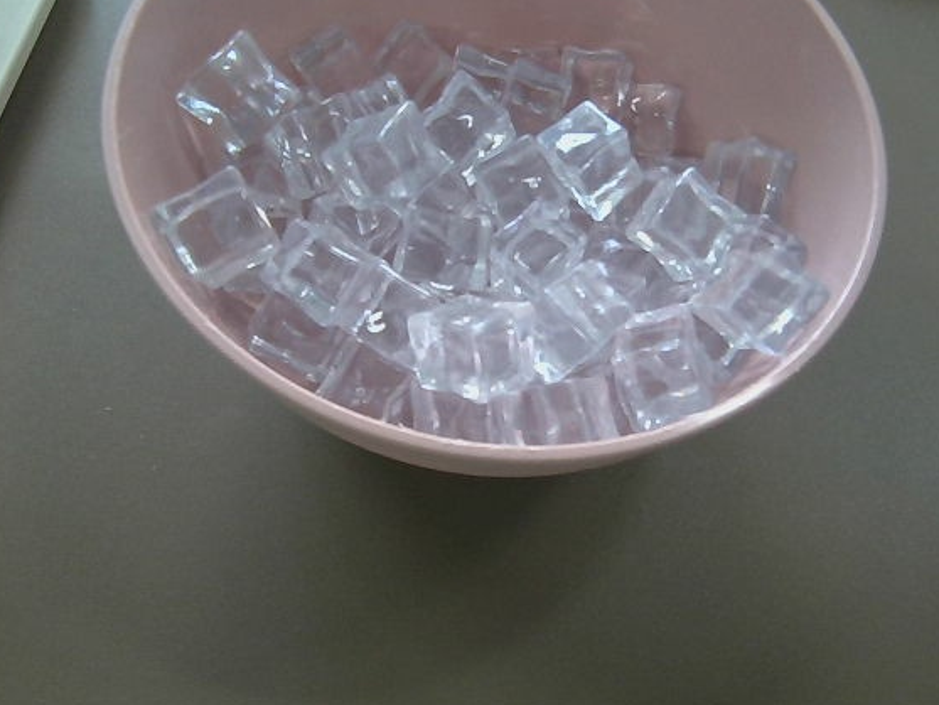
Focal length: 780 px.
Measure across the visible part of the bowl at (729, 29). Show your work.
Actual span: about 18.9 cm
Edge pixels: (122, 216), (882, 216)
Span in the image = 882 - 122 = 760 px
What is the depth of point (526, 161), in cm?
24.3
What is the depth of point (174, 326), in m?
0.274
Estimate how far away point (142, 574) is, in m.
0.240
